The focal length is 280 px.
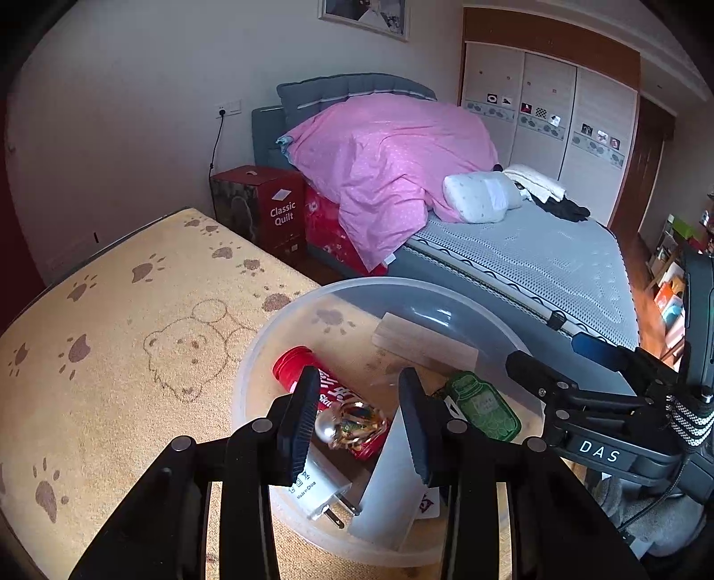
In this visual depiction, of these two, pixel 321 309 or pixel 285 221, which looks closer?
pixel 321 309

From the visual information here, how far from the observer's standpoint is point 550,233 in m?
1.183

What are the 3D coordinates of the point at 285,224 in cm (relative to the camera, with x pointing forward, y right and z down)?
(130.9, -35.9, -39.9)

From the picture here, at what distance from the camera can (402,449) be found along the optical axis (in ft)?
0.441

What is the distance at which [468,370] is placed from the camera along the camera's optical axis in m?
0.203

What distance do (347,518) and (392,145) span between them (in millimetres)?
1121

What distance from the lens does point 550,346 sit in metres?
0.812

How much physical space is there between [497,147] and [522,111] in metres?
0.620

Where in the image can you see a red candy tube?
[294, 366]

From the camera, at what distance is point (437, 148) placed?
106.7 centimetres

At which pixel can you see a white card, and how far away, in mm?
(388, 490), 119 mm

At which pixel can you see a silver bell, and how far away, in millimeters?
(350, 424), 152 millimeters

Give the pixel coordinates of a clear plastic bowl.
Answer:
[401, 285]

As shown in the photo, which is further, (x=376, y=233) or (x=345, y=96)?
(x=345, y=96)

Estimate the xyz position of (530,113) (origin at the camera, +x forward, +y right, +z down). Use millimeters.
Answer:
(2167, 2039, -2247)

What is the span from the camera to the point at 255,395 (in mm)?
166

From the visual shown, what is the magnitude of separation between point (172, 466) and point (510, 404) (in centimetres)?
22.9

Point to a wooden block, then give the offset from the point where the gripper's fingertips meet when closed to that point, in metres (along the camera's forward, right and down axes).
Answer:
[424, 343], offset (0.090, 0.055, -0.002)

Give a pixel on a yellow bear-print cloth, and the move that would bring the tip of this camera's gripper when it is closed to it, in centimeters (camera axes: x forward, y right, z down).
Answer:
(134, 339), offset (7.8, -22.6, 0.1)

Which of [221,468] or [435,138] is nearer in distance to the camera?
[221,468]

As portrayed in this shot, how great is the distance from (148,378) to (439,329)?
0.267m

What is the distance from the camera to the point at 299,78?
4.463 ft

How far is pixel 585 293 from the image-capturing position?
0.806m
